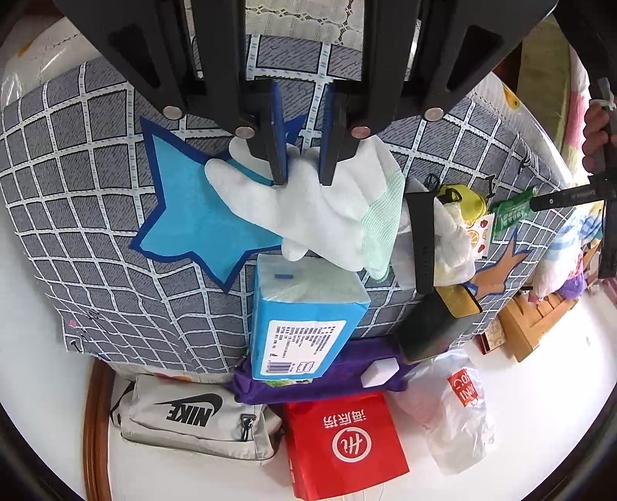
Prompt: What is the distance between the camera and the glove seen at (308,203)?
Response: The camera is 5 inches from the glove seen at (308,203).

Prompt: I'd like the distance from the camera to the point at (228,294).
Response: The camera is 9 inches from the point at (228,294).

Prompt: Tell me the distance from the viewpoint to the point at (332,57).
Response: 5 inches.

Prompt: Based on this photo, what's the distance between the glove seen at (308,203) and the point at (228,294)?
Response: They're about 6 inches apart.

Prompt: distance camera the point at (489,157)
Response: About 7 inches from the camera.

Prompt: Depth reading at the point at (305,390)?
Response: 16 inches or so.

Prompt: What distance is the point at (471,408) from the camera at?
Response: 13 inches, roughly.

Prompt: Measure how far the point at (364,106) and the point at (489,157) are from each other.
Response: roughly 8 inches

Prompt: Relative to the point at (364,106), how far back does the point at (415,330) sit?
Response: My estimate is 9 inches.

